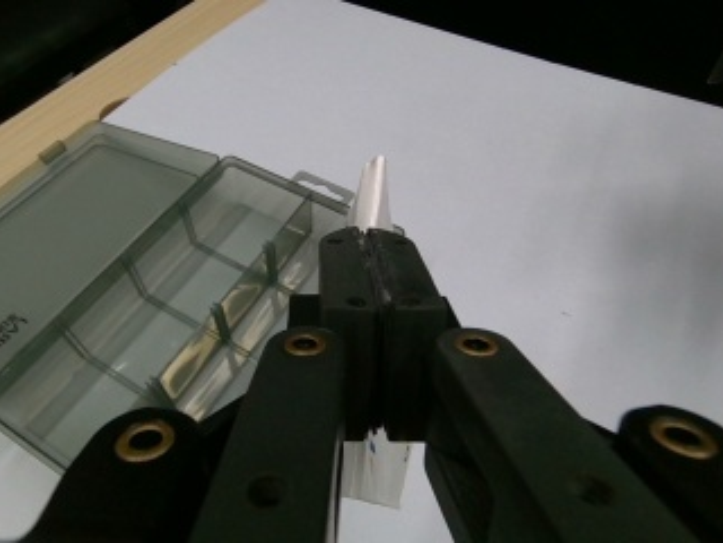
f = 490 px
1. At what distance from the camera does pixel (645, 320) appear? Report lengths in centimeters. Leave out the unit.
31.4
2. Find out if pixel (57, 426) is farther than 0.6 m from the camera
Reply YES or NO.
NO.
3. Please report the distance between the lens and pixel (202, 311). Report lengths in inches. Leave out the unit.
11.5
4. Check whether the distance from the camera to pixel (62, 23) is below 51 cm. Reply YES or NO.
NO.
